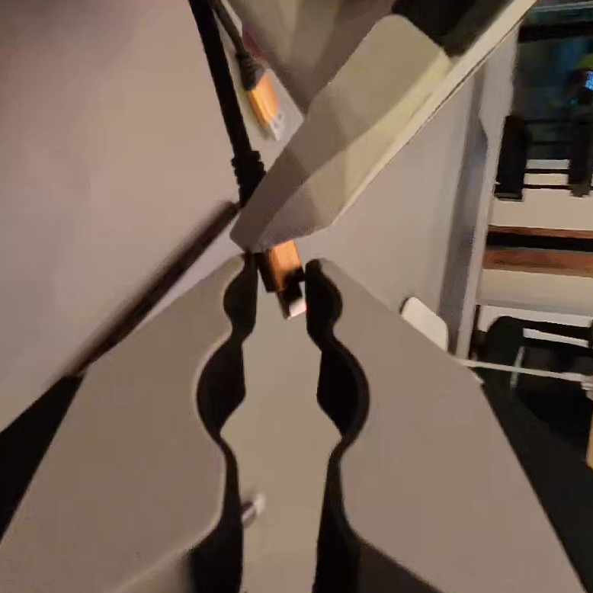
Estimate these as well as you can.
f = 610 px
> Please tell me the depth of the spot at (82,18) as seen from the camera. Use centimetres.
18.6 cm.
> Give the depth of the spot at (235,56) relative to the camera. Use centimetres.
26.0 cm.
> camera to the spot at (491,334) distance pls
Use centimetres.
203.1 cm.
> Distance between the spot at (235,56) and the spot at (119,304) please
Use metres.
0.119 m.
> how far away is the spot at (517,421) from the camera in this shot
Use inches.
3.5 in.
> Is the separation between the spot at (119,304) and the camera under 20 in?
Yes.
